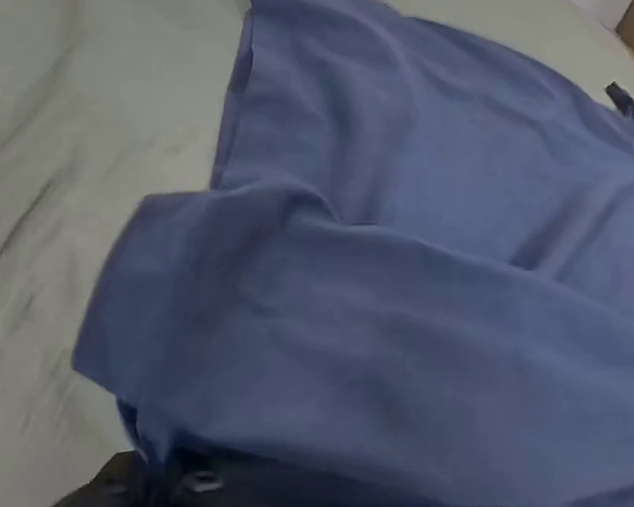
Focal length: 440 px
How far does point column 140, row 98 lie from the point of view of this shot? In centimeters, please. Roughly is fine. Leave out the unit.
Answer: 18
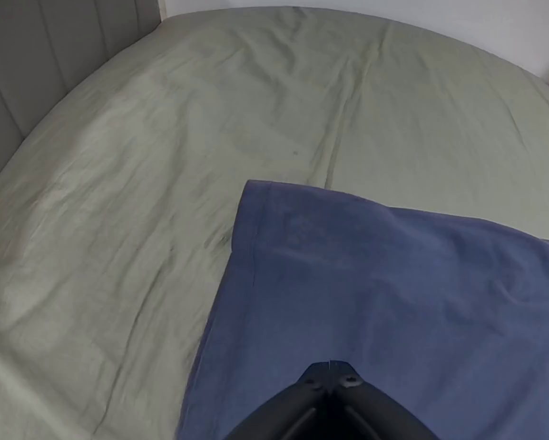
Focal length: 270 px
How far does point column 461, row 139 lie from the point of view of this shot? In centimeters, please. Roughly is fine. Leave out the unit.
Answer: 27
